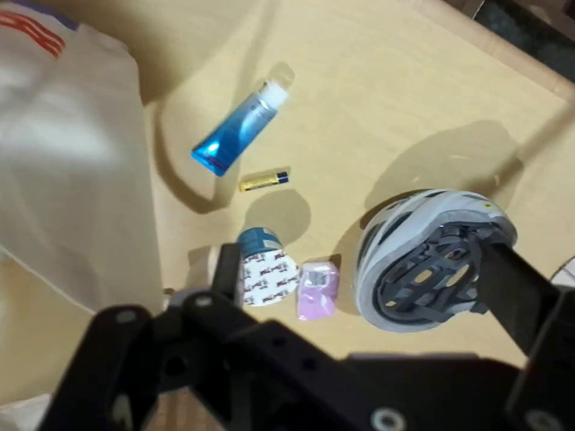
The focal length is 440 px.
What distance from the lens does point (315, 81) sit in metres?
0.564

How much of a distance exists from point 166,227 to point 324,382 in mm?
584

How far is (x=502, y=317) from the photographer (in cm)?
14.6

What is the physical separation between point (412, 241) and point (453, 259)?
4.05 inches

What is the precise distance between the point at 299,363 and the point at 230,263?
0.057 m

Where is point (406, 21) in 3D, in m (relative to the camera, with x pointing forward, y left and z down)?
(0.546, -0.147, -0.240)

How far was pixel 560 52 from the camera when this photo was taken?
955 mm

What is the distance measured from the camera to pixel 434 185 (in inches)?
26.99

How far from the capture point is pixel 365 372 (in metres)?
0.093

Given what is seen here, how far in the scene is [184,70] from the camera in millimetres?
526

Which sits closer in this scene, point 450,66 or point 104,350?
point 104,350

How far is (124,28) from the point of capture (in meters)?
0.491

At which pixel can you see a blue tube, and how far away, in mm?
[238, 130], 556 mm

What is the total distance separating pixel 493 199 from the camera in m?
0.722

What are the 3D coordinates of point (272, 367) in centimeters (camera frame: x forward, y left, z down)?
(8.5, 0.3, 2.9)

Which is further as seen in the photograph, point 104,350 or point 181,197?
point 181,197

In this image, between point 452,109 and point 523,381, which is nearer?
point 523,381

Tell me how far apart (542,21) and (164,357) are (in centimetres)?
106.6
